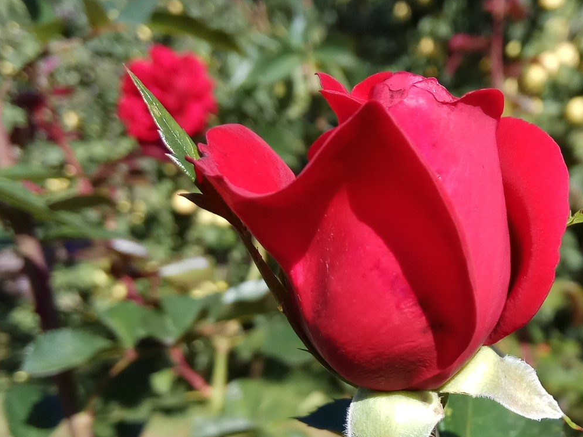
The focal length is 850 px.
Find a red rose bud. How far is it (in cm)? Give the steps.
Pixel: (402, 225)
Endpoints: (198, 182), (557, 257)
Span in the image = sqrt((557 - 198)^2 + (257 - 182)^2) = 367 px
Actual span: about 5.0 cm
Depth = focal length * actual span / span in the image = 850 * 5.0 / 367 = 11.6 cm
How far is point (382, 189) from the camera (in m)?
0.11
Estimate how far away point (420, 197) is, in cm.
11.1
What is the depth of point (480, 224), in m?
0.12
